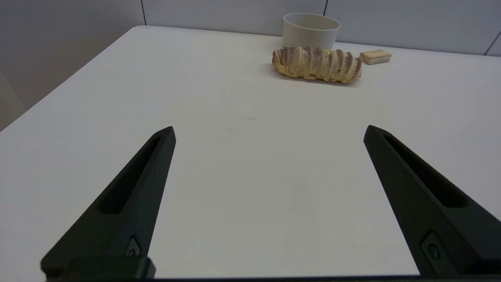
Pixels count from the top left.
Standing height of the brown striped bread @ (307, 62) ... 4.2 cm
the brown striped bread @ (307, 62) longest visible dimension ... 14.7 cm
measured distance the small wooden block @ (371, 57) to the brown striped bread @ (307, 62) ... 17.1 cm
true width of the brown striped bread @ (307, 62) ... 5.2 cm
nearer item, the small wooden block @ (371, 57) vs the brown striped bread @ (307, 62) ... the brown striped bread
